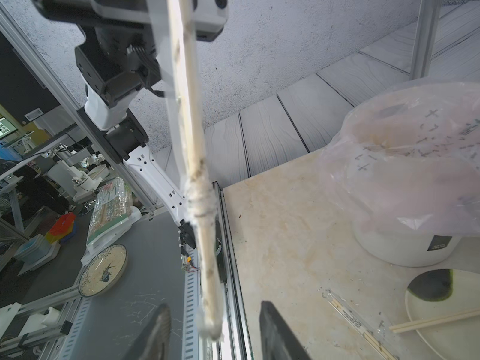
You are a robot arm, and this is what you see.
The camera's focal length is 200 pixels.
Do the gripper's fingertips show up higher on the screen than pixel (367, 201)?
no
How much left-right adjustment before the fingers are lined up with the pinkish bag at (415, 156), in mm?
right by 233 millimetres
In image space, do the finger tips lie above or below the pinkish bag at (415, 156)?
below
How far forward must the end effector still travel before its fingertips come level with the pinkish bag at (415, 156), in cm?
17.1 centimetres
